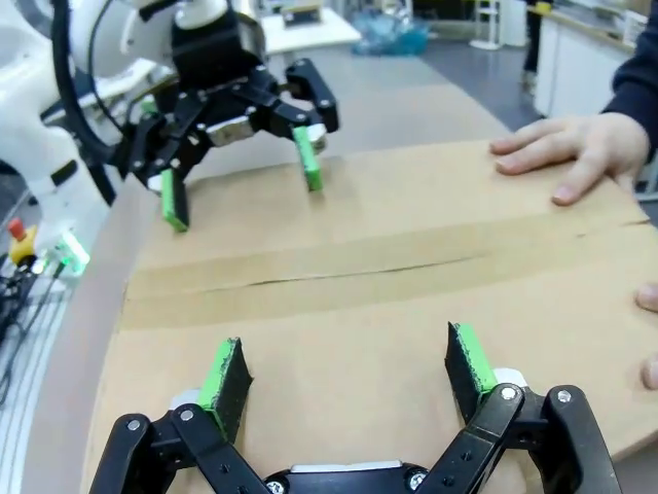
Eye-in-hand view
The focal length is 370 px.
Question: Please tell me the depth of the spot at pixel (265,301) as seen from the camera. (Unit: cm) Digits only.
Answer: 18.4

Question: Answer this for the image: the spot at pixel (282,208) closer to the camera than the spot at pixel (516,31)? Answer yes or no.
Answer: Yes.

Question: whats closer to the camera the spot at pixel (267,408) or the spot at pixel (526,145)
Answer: spot at pixel (267,408)

